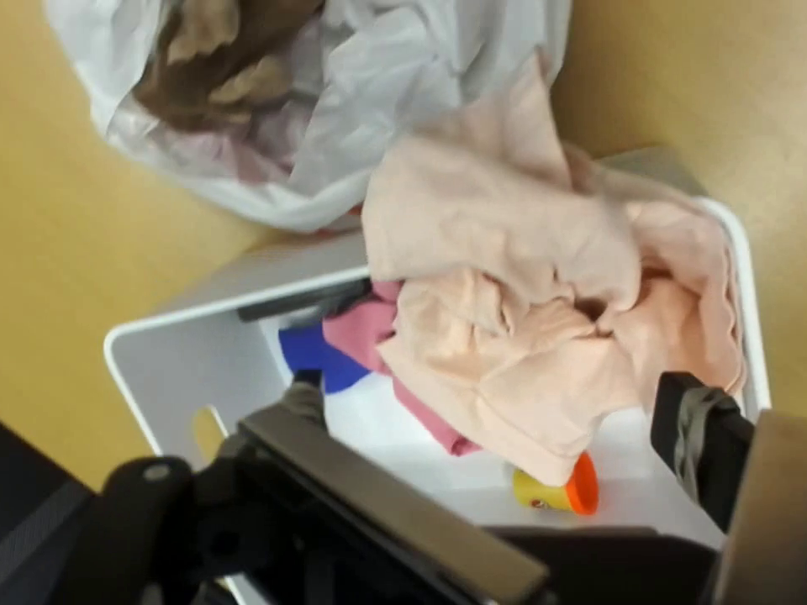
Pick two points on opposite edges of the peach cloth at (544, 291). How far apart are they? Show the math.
Physical span ≈ 16.5 cm
Endpoints: (436, 411), (646, 180)
Span in the image = √((646 − 436)² + (411 − 180)²) = 312 px
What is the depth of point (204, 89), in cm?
41.4
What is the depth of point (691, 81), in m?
0.383
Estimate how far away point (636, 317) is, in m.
0.298
